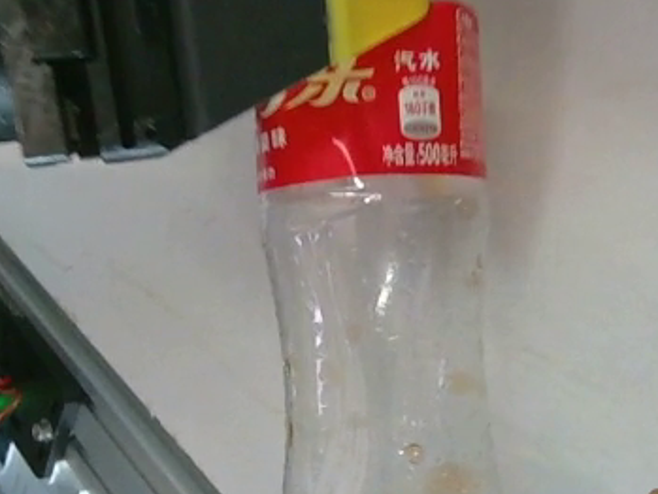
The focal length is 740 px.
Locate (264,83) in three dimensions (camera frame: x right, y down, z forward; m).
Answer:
(-0.014, -0.035, 0.162)

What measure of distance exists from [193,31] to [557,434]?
0.164 metres

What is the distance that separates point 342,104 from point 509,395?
0.383 ft

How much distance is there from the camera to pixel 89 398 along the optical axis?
0.414 metres

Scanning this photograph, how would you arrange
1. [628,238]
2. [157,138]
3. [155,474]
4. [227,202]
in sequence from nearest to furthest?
[157,138]
[628,238]
[227,202]
[155,474]

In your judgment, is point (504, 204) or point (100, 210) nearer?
point (504, 204)

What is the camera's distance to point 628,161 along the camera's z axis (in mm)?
219

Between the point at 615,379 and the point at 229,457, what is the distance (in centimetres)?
18.2

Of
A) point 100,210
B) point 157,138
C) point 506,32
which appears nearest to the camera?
point 157,138

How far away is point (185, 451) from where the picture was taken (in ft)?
1.162

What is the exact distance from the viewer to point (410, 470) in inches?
7.20

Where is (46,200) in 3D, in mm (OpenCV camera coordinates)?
(-171, -28, 443)

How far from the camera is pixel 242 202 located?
0.327 meters

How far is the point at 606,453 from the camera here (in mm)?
223

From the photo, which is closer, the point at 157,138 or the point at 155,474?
the point at 157,138

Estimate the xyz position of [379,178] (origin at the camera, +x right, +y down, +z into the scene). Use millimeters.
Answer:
(13, -17, 185)

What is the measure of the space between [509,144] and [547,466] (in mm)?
104

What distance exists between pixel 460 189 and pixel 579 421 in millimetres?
88

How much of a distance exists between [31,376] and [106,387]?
6.5 cm

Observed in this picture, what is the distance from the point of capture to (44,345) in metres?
0.439

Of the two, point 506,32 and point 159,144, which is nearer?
point 159,144

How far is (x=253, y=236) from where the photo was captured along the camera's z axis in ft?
1.060

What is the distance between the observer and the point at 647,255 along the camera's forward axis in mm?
215
